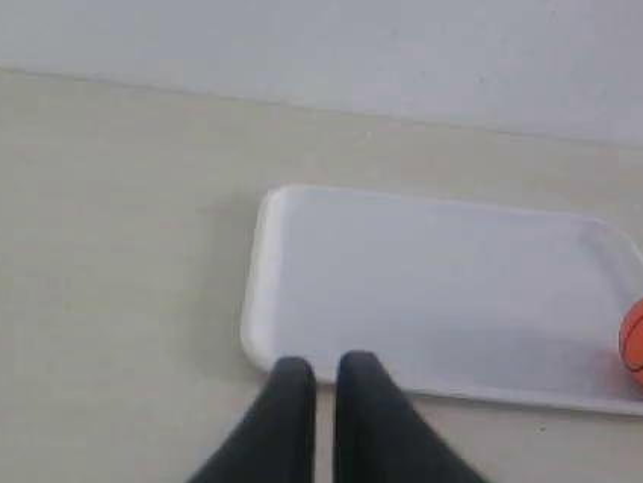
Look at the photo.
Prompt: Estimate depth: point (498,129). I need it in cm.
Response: 69.2 cm

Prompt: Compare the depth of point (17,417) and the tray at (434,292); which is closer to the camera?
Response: Point (17,417)

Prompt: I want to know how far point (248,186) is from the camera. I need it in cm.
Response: 55.0 cm

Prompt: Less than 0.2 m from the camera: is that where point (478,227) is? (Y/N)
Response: N

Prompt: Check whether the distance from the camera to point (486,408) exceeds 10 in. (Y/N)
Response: Y

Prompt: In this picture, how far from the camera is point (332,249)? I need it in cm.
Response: 48.9 cm

